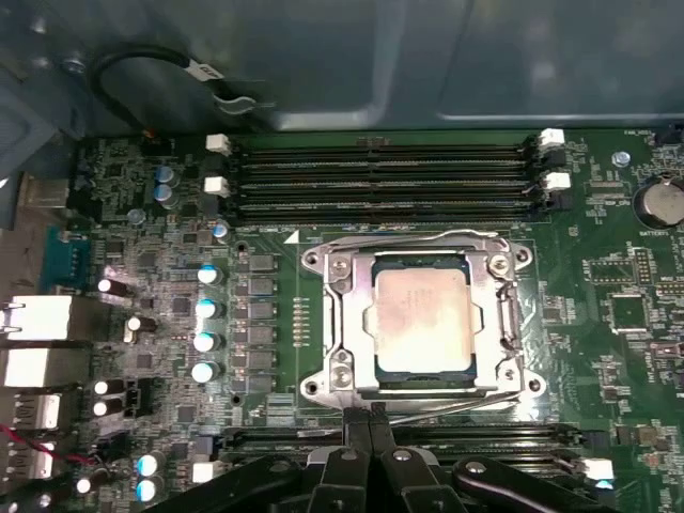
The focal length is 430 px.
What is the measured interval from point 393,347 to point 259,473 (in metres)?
0.086

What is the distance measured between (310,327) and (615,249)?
14.2 centimetres

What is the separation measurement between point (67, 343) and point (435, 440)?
0.501 feet

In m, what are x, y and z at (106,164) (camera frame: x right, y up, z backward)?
(-0.112, 0.046, -0.202)

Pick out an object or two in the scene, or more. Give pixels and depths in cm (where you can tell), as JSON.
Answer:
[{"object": "cpu cover", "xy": [352, 322], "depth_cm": 17.9}, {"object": "thin wire lever", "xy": [428, 236]}]

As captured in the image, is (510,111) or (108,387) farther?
(510,111)

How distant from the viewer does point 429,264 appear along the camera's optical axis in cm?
18.7

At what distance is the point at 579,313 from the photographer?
18.5cm

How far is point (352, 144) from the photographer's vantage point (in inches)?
7.92

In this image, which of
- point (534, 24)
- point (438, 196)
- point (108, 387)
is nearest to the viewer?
point (534, 24)

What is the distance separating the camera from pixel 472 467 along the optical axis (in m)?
0.106

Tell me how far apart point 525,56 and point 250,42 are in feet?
0.331

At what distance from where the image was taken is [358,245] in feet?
0.612

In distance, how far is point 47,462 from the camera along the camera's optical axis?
16.1 centimetres

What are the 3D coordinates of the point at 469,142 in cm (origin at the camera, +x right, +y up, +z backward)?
(6.1, 5.6, -20.0)

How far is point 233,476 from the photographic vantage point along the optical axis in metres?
0.100

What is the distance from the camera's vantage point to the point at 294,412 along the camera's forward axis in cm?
17.7

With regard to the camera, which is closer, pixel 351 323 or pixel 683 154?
pixel 351 323
